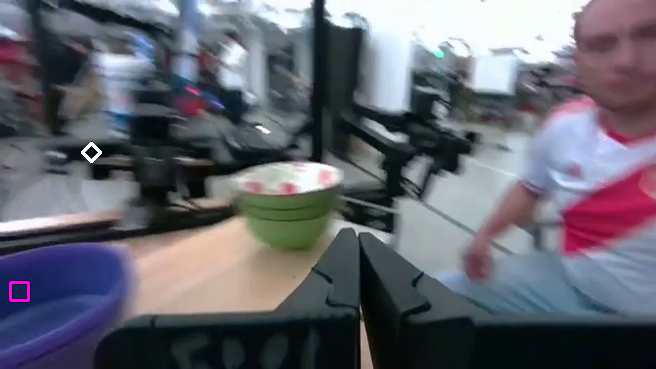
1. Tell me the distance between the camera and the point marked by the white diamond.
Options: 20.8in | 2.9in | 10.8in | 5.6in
20.8in
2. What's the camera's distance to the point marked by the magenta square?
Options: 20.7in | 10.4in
10.4in
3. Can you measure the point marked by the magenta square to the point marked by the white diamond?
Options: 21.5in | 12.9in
12.9in
